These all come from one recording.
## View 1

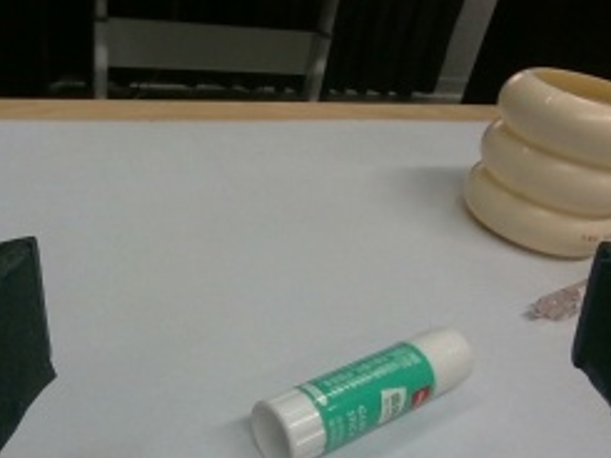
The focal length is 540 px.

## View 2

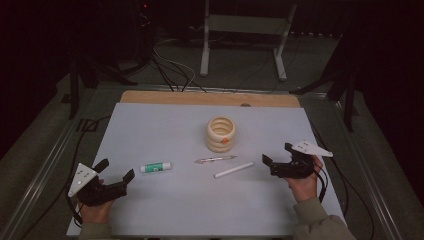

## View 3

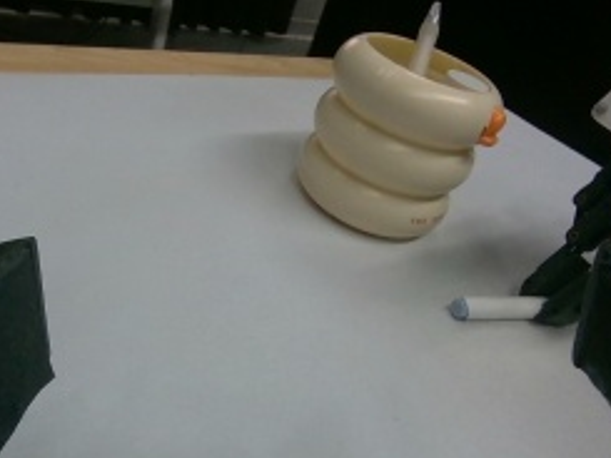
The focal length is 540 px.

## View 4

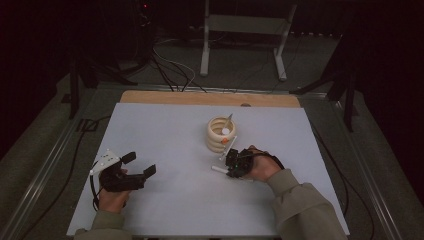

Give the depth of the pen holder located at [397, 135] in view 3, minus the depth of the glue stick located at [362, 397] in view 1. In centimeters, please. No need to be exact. 10 cm
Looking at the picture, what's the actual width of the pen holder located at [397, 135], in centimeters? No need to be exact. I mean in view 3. 10 cm
